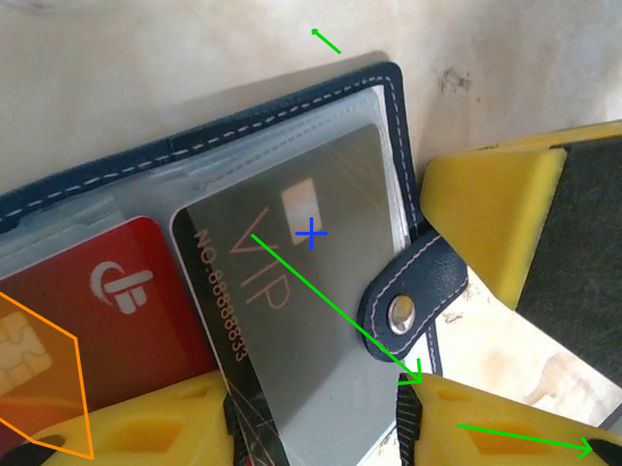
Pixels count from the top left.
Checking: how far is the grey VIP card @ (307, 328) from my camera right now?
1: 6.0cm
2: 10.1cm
2
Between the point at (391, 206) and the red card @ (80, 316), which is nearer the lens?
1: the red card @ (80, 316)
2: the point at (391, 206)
1
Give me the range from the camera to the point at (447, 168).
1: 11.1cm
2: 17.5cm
1
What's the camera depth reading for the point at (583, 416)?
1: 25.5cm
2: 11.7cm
1
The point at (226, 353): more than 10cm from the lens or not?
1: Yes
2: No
2
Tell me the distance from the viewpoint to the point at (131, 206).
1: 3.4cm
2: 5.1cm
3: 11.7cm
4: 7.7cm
4
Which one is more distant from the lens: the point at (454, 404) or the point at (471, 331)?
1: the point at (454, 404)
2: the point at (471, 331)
2
